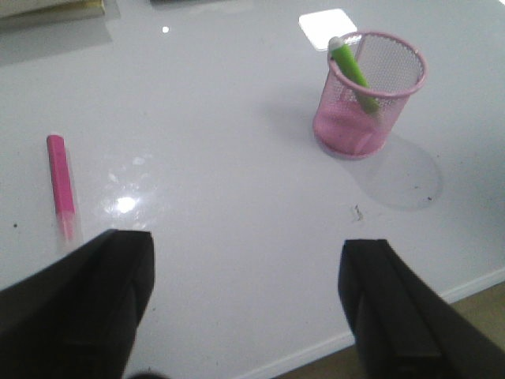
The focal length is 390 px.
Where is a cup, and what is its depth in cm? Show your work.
Location: (355, 130)
Edges: (325, 146), (396, 37)
Size in pixels = √((396 − 325)² + (146 − 37)²) = 130 px
Physical size ≈ 12.3 cm
Depth = focal length × physical size / size in pixels = 390 × 12.3 / 130 = 36.9 cm
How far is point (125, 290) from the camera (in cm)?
8.6
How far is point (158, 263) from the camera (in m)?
0.332
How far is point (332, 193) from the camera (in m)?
0.380
